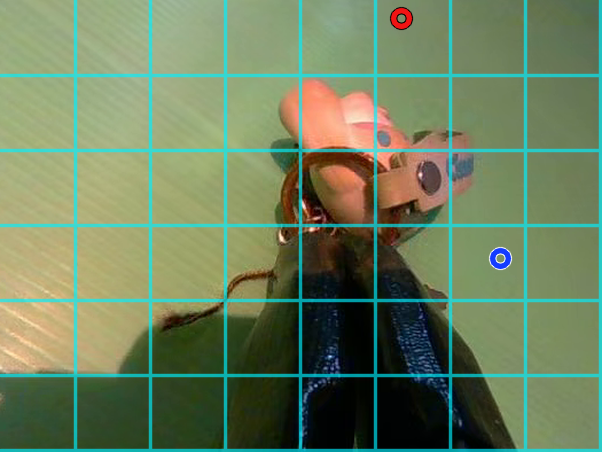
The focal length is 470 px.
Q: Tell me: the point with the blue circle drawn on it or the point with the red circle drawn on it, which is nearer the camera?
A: The point with the blue circle drawn on it
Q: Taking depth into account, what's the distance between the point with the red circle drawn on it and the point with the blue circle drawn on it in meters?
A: ~0.099m
